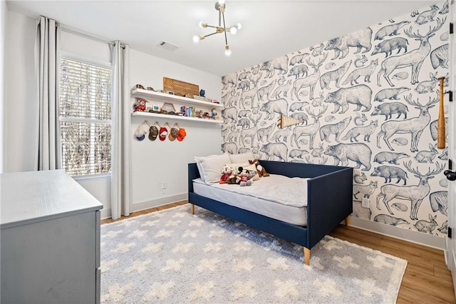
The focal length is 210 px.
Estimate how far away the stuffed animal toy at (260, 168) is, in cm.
321.7
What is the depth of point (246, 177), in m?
2.620
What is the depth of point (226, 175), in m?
2.789
